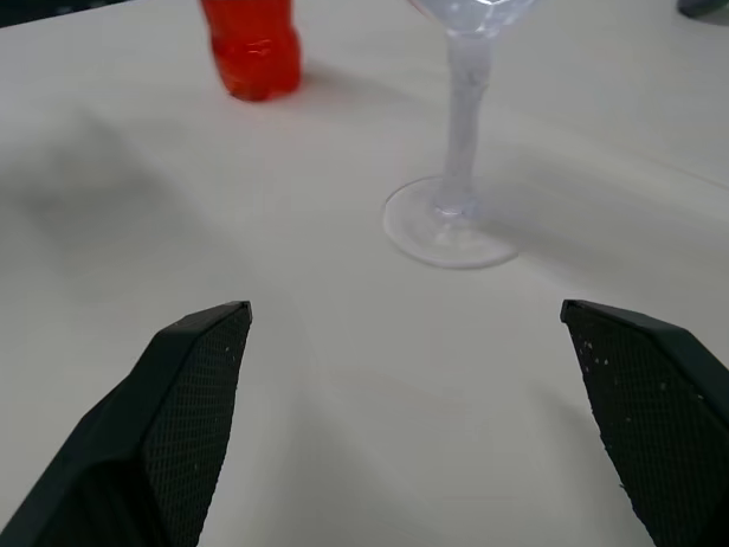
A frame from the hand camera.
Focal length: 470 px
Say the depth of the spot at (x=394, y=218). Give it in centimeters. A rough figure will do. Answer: 22 cm, roughly.
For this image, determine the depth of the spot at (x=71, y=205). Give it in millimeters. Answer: The camera is 247 mm from the spot at (x=71, y=205).
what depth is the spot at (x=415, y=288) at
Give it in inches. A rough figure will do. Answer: The depth is 7 in.
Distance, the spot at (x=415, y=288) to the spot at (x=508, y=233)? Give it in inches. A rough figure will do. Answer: It's about 2 in.
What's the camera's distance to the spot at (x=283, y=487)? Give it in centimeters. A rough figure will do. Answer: Its depth is about 11 cm.
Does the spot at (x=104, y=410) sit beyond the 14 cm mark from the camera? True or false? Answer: false
